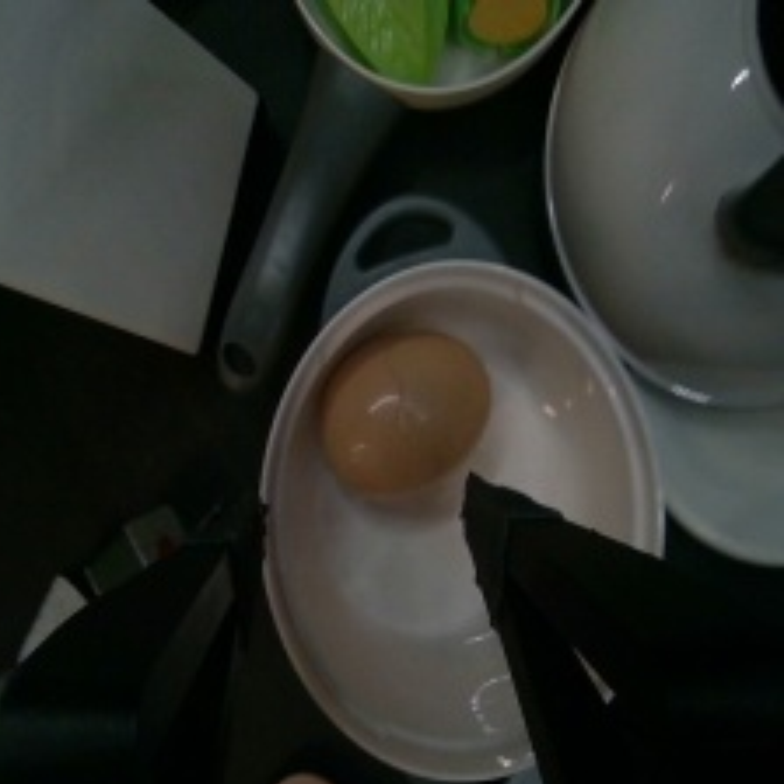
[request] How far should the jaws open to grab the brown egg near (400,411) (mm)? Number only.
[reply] 55
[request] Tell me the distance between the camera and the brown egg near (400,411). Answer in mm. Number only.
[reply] 180
